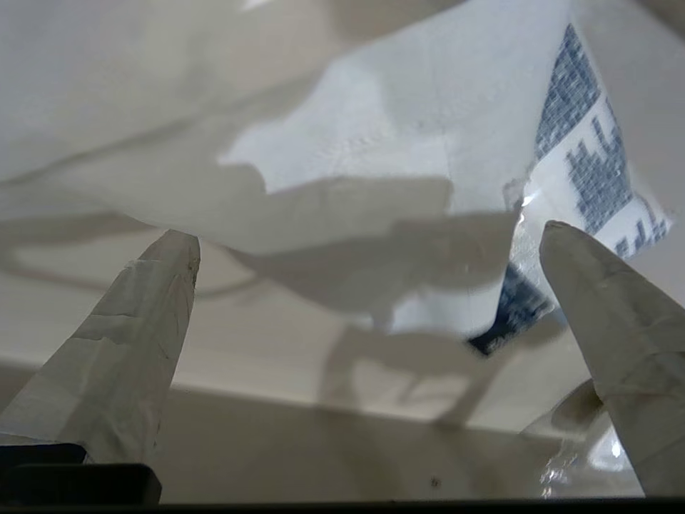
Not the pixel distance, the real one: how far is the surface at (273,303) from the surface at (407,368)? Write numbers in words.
Ninety-three millimetres
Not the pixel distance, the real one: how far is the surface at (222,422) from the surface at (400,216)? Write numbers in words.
One hundred forty-two millimetres
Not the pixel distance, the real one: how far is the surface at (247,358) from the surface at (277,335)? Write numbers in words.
Twenty-one millimetres
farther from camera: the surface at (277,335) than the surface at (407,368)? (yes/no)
No
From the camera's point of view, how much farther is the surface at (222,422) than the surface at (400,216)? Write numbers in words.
Forty-six millimetres
